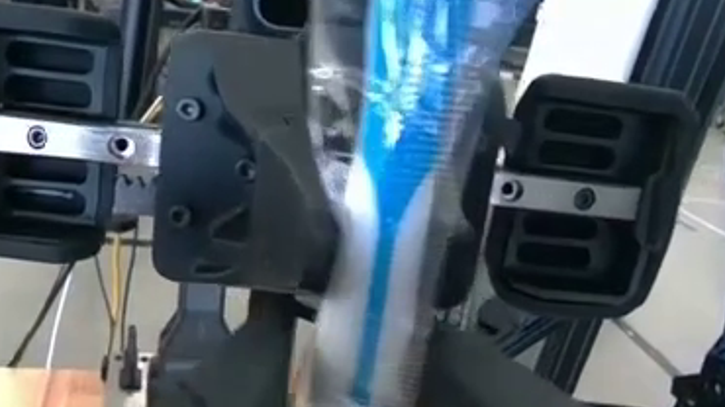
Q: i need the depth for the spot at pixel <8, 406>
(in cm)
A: 62.8 cm or so.
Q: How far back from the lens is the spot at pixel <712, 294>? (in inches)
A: About 134.5 in.
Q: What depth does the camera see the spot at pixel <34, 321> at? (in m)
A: That's 2.094 m.
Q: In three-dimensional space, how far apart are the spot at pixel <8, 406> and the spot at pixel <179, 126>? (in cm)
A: My estimate is 63.8 cm.
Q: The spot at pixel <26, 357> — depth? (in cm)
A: The depth is 194.0 cm.
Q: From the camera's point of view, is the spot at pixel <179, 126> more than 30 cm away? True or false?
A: False.
